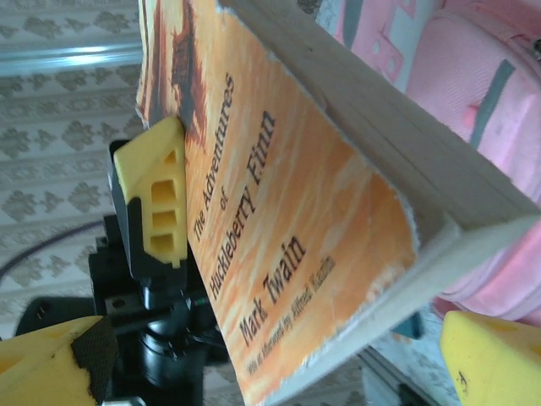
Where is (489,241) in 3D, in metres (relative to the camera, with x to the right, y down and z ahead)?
(0.034, 0.006, 0.052)

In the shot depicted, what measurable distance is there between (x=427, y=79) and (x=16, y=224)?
0.82 meters

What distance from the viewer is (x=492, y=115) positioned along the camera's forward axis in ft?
0.61

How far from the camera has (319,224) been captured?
0.06 meters

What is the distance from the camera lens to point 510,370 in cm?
6.8

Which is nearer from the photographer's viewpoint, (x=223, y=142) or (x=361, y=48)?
(x=223, y=142)

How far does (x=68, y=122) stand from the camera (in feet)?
2.42

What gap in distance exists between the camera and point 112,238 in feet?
0.60

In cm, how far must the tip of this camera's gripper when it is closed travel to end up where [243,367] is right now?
2.9

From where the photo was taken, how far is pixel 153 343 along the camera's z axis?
0.20 m

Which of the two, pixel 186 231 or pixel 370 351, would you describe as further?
pixel 370 351

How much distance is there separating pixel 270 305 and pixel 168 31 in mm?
114

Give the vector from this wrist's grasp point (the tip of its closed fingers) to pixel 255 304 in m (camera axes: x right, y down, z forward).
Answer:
(-0.006, -0.006, 0.002)

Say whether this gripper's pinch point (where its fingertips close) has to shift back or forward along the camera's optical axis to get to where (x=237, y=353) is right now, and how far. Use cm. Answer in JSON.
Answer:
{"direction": "forward", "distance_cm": 2.0}

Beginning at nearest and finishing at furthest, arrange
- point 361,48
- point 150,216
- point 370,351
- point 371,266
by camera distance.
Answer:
1. point 371,266
2. point 150,216
3. point 361,48
4. point 370,351

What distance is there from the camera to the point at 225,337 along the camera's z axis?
0.404 ft

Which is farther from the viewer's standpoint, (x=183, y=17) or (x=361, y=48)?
(x=361, y=48)

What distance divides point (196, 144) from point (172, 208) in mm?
35

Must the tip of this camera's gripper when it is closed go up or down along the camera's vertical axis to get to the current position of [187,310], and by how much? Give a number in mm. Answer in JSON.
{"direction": "down", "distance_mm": 25}

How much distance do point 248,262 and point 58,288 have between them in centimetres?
76.2

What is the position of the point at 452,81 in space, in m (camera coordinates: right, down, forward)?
(0.120, -0.081, 0.218)

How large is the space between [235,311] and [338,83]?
0.261 feet

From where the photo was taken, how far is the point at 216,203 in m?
0.11

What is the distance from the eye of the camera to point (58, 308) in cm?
21.5

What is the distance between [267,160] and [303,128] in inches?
0.66

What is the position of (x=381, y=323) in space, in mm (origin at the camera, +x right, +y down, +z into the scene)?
(21, 23, 63)

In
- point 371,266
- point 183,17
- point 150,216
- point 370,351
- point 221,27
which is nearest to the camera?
point 371,266
